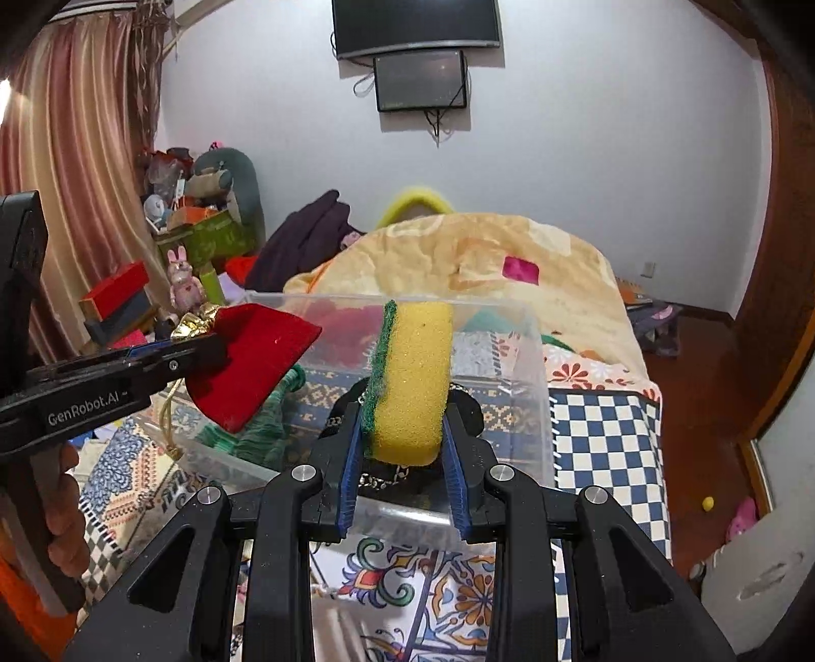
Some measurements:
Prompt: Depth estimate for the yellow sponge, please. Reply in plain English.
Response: About 0.108 m.

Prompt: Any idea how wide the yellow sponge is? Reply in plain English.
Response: About 0.024 m across.

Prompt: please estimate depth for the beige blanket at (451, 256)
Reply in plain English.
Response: It's about 0.705 m away.

